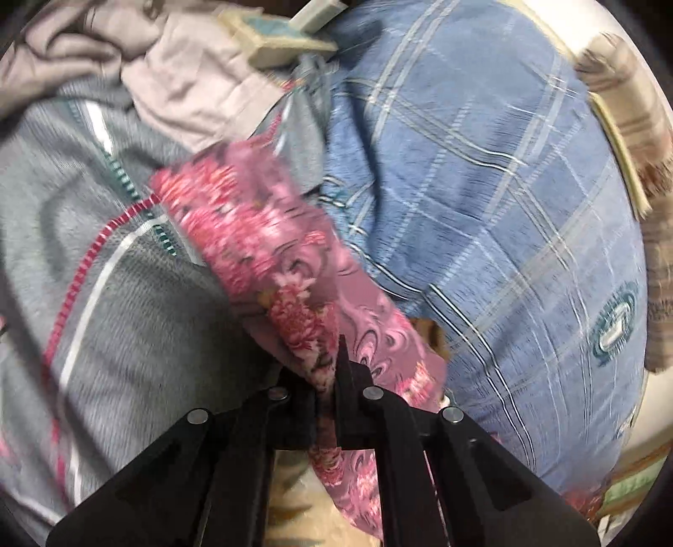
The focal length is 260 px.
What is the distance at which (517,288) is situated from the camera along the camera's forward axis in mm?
197

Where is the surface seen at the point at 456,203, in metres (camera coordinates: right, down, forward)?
(0.108, -0.059, 0.189)

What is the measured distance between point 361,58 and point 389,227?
147 millimetres

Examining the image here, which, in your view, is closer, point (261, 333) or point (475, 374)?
point (261, 333)

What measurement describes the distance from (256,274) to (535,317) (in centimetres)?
26.8

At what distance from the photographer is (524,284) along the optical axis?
0.194 m

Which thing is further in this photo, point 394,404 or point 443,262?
point 443,262

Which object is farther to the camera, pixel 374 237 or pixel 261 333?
pixel 374 237

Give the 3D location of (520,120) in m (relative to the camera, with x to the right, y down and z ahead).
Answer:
(0.170, -0.135, 0.147)

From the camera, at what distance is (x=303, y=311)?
0.086 meters

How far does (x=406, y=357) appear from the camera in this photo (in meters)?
0.154

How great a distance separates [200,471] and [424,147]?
0.226m

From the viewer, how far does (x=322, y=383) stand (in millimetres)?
84

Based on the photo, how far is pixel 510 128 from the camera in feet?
0.502

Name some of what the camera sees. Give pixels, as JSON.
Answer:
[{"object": "pale pinkish cloth", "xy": [189, 83]}, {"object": "grey knit blanket", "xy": [104, 303]}]

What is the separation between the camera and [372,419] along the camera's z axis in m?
0.067

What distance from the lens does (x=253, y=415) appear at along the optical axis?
63 millimetres
